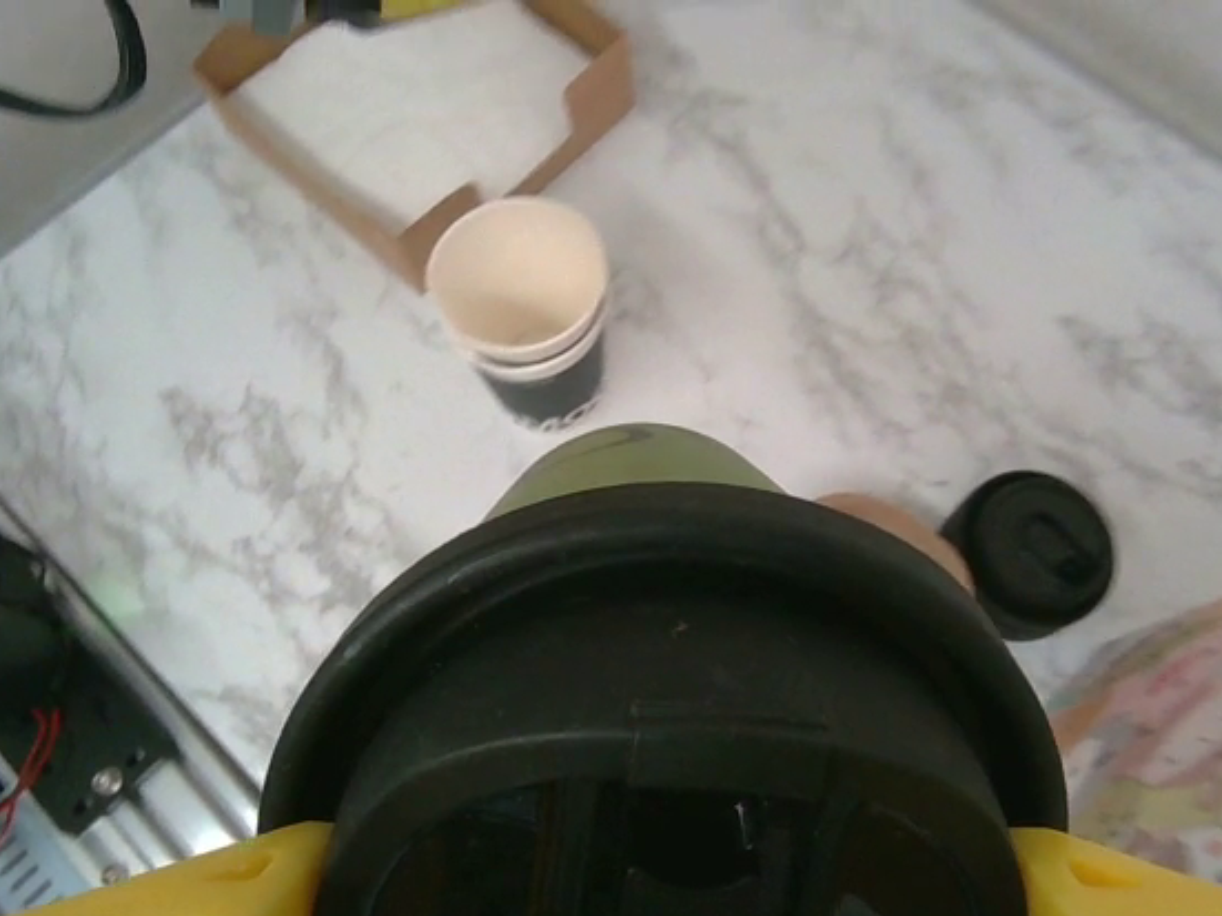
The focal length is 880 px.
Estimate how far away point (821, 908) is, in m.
0.078
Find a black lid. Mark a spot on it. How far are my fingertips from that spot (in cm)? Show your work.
Where the fingertips would meet: pixel (668, 876), depth ≈ 9.3 cm
Black lid: pixel (1030, 537), depth ≈ 46.0 cm
Ahead = object depth - fingertip depth = 46.0 - 9.3 = 36.7 cm
Right of the fingertips ≈ 19.4 cm
Down from the fingertips ≈ -3.7 cm
Total distance = √(ahead² + right² + down²) = √(36.7² + 19.4² + (-3.7)²) = 41.7 cm
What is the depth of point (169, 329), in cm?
56.4
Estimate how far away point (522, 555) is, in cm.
8.1
